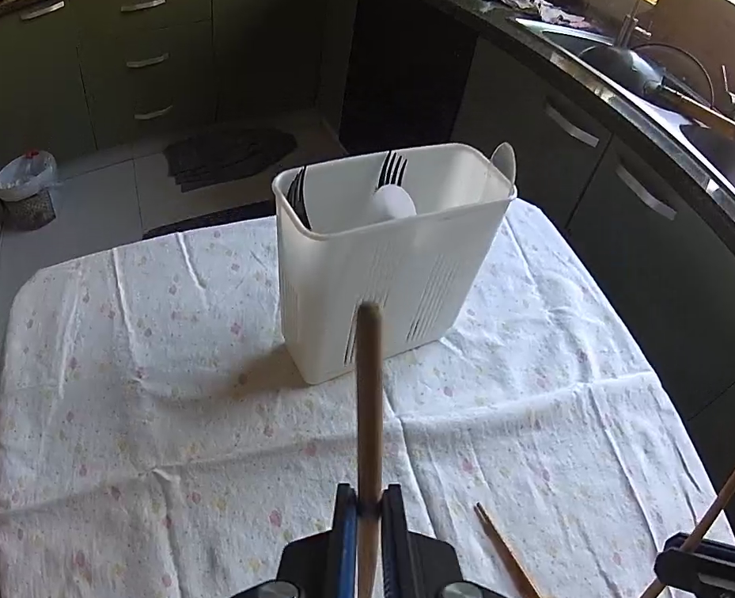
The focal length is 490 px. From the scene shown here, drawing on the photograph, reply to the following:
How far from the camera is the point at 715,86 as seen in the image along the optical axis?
815mm

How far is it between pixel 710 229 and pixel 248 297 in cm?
61.8

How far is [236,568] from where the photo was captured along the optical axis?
274mm

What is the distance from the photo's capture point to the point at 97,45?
4.345 feet

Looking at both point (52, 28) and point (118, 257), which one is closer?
point (118, 257)

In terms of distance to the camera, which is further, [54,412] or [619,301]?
[619,301]

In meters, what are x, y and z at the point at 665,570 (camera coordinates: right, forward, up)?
(0.135, 0.162, -0.114)

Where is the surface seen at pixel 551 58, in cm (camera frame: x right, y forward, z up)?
(33.3, 77.9, 45.8)

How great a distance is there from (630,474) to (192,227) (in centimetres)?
148.1

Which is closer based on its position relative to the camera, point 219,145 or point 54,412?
point 54,412

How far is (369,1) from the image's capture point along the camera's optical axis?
4.264ft

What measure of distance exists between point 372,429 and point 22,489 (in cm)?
32.7

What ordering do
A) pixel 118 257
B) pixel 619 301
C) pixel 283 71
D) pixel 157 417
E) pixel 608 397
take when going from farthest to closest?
pixel 283 71 > pixel 619 301 > pixel 118 257 > pixel 608 397 > pixel 157 417

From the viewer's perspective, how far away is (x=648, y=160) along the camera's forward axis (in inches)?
25.23

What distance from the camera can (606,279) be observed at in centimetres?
79.3

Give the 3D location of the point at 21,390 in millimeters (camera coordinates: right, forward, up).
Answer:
(-293, 331, -65)

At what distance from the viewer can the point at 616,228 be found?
74.4 cm

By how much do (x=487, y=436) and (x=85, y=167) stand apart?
189.8 centimetres

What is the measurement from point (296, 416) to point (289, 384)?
2.8 cm

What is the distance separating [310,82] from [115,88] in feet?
2.543

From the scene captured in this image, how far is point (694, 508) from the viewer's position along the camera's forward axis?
1.106 ft

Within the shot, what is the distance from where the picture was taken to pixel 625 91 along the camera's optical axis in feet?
2.424

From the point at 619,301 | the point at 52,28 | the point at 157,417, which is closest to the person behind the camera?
the point at 157,417
